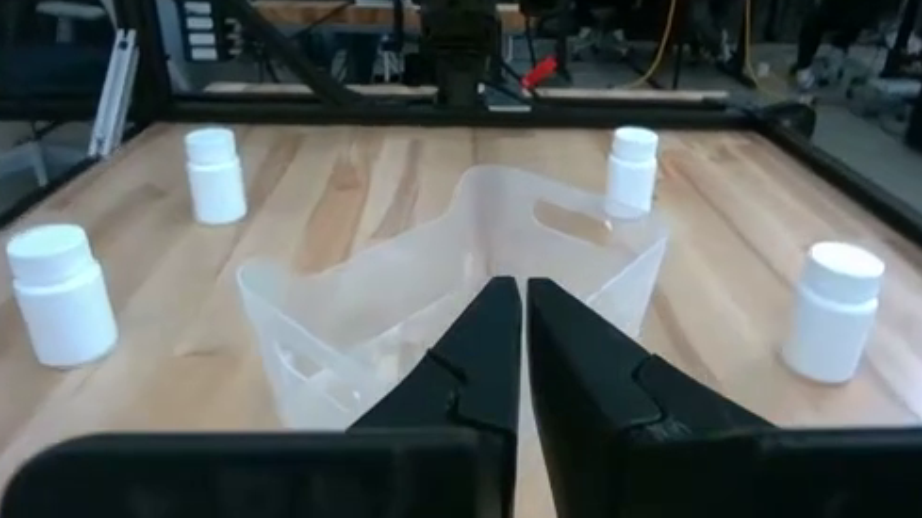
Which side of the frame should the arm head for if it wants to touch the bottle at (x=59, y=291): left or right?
Left
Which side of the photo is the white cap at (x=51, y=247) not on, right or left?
Right
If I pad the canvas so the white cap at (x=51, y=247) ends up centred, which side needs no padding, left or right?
Right
